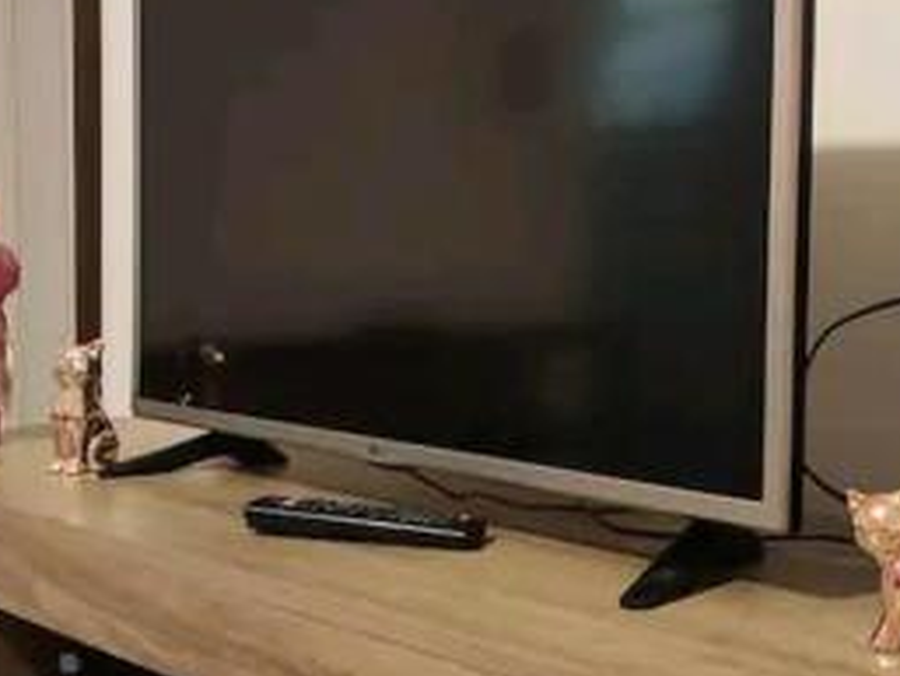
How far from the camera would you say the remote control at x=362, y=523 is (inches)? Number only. 52.9
